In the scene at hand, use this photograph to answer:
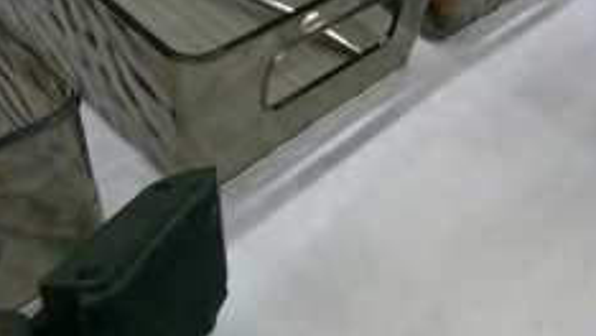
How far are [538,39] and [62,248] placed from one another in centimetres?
29.4

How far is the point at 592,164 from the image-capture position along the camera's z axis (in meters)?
0.273

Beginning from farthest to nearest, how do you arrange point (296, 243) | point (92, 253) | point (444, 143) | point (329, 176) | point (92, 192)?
point (444, 143) → point (329, 176) → point (296, 243) → point (92, 192) → point (92, 253)

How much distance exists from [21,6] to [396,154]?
0.173 meters

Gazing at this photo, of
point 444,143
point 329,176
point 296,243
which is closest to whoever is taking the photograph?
point 296,243

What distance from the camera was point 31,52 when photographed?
17.0 centimetres

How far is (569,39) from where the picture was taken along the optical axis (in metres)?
0.342

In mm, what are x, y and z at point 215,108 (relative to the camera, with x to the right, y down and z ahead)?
(-28, -21, 198)

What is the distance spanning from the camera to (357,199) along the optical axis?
243mm

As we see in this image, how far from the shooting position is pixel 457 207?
9.69 inches

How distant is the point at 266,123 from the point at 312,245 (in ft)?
0.175

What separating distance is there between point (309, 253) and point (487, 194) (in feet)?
0.301

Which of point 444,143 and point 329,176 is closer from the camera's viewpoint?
point 329,176

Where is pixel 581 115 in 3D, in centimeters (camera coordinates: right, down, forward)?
(16.4, -3.0, 29.7)

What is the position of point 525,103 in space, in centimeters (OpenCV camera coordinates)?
(12.9, -3.7, 29.7)

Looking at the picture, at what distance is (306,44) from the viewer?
0.302m

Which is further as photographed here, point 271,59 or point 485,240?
point 485,240

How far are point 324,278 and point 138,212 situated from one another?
14.2cm

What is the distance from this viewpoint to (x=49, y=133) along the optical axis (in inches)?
6.14

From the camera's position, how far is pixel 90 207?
19.1 cm

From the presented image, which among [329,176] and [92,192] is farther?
[329,176]

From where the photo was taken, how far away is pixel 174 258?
0.264 feet
